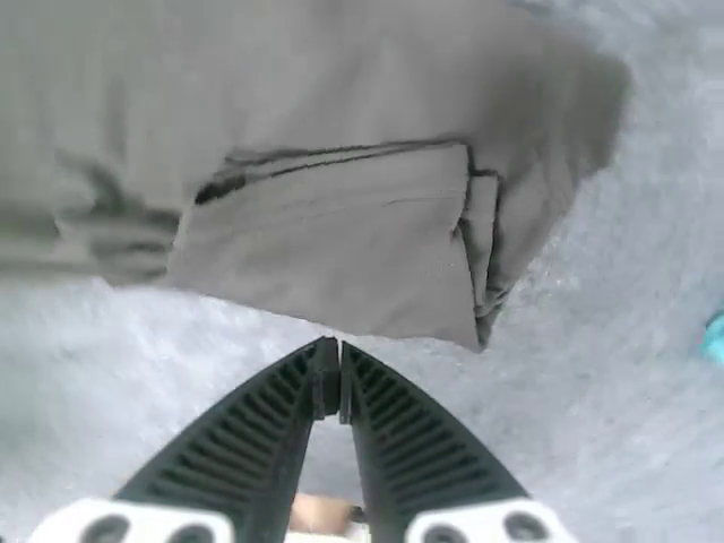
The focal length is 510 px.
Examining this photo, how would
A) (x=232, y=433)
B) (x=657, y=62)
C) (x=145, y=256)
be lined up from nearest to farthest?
(x=232, y=433)
(x=657, y=62)
(x=145, y=256)

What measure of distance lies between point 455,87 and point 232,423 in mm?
155

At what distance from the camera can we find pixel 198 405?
256 mm

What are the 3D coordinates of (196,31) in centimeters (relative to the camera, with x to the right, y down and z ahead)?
(-6.6, -9.1, 19.3)

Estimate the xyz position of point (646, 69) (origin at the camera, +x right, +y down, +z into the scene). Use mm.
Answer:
(105, -78, 196)

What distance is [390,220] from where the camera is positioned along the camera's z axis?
0.219 m

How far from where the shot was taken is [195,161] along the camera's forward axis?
0.212 metres

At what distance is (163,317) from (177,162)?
0.073 m

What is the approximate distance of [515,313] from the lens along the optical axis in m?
0.235

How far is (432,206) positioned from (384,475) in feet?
0.476

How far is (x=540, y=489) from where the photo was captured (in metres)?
0.272

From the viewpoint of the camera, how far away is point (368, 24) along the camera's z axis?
191 mm

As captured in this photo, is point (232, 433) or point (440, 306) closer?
point (232, 433)

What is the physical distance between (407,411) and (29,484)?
269mm

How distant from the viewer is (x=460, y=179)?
0.213m

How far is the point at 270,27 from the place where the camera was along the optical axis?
0.631 feet

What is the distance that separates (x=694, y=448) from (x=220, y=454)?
0.265m

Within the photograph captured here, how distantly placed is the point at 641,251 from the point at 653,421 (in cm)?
9.3

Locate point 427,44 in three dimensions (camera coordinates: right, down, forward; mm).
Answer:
(21, -86, 194)

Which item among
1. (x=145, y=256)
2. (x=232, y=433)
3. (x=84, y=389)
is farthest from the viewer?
(x=84, y=389)

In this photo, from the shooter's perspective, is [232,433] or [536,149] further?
[536,149]

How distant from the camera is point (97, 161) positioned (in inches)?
8.30

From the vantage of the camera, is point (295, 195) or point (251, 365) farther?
point (251, 365)
